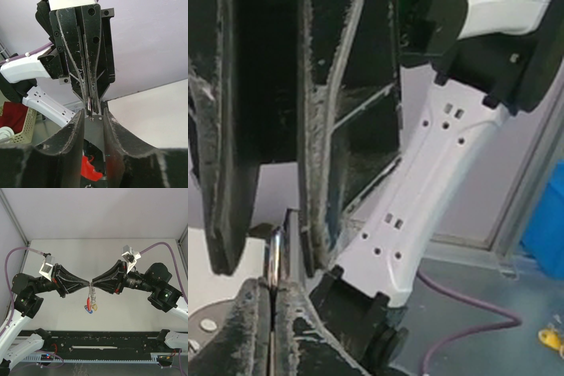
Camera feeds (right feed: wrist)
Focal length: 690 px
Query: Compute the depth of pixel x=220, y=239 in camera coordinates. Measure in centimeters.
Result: ~15.3 cm
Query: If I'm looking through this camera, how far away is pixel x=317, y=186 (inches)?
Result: ~6.2 in
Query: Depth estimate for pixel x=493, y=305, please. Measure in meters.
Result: ~0.881 m
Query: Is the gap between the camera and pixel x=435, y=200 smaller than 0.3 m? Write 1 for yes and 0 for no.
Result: 0
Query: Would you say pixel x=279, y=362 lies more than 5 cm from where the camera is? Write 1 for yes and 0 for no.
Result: 1
